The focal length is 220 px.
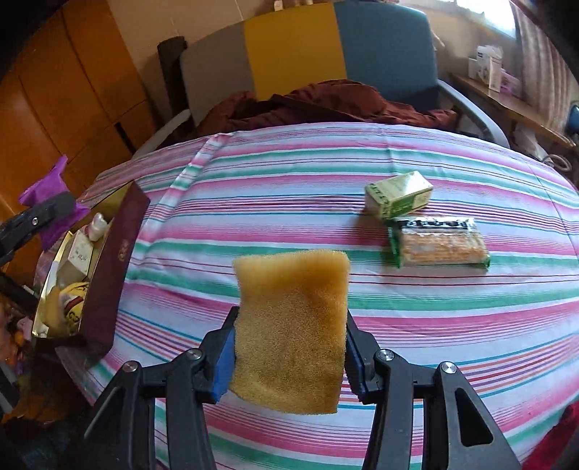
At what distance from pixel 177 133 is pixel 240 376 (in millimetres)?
1140

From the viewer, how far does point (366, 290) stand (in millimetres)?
176

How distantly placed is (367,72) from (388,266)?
2.698 ft

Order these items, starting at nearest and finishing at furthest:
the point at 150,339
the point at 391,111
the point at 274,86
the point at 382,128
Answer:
the point at 150,339, the point at 382,128, the point at 391,111, the point at 274,86

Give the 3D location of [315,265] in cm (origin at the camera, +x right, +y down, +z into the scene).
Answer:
(1.1, 0.5, 9.1)

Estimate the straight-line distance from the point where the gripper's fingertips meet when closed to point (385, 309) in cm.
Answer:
8.4

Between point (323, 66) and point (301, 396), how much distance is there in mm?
943

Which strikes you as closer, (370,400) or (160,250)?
(370,400)

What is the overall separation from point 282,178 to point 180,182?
0.198 metres

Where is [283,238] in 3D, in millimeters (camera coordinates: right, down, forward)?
(-5, -15, 225)

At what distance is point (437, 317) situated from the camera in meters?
0.146

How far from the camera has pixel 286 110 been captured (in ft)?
1.476

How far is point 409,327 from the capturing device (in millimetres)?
149

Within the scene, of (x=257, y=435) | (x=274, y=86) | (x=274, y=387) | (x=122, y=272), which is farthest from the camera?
(x=274, y=86)

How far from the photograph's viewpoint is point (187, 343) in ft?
0.574

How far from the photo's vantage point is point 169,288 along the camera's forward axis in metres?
0.215

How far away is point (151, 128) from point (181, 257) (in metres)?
1.457

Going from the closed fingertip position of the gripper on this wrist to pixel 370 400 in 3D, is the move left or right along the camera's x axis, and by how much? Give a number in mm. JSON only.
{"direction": "right", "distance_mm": 27}

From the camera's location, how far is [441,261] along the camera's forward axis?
0.534 feet

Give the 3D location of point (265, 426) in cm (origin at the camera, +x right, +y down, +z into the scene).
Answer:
(-1.7, 12.6, 12.6)

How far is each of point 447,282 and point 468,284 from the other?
2.4cm

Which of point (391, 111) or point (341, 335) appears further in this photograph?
point (391, 111)

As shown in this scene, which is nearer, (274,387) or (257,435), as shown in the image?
(274,387)

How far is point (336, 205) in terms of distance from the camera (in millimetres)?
237

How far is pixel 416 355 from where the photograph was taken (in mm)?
134

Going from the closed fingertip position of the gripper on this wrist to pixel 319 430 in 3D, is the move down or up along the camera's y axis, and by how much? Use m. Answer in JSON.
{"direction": "down", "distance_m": 0.087}

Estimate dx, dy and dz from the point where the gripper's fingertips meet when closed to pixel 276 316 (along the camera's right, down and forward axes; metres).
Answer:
(-0.006, -0.009, -0.035)
